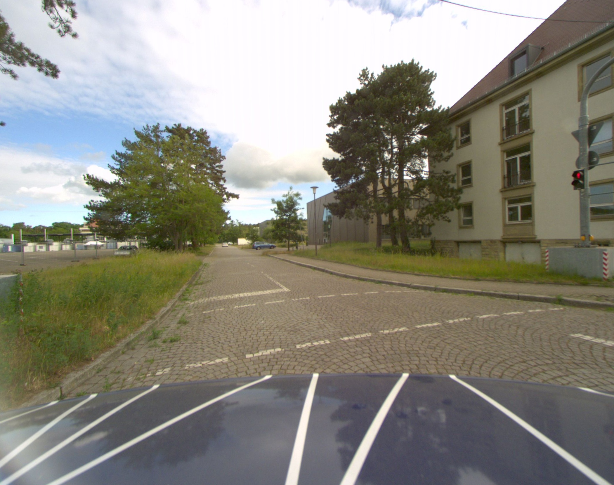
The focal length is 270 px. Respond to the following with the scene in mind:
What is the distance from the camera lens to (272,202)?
31.7 metres

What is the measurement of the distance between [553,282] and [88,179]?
46008 mm

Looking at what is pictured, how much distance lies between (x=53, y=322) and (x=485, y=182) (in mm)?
24962

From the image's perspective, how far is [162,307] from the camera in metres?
5.75

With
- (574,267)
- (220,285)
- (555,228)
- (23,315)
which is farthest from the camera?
(555,228)

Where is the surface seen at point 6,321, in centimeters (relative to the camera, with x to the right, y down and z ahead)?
(-391, 103, 362)

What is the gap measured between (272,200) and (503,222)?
22710 millimetres

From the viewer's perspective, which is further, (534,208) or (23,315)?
(534,208)

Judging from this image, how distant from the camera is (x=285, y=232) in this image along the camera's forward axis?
28.8m

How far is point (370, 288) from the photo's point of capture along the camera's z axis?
29.9 feet

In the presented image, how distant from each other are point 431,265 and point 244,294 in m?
7.92

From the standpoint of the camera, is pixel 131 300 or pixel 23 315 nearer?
pixel 23 315

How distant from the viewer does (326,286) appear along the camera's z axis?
957 centimetres

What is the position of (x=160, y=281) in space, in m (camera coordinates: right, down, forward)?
(-4.80, 1.29, 8.92)

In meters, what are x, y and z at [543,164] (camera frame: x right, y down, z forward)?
(15.29, -5.05, 16.62)

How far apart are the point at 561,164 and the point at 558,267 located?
12.2 metres

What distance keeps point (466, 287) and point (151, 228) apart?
104ft

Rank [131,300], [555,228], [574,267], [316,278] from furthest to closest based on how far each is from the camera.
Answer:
[555,228] → [316,278] → [574,267] → [131,300]

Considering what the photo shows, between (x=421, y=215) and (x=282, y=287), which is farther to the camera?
(x=421, y=215)

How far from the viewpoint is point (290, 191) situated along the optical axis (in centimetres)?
3237

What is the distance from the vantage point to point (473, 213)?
70.4 feet

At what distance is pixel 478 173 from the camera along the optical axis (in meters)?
21.1

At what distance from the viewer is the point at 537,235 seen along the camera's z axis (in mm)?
17084
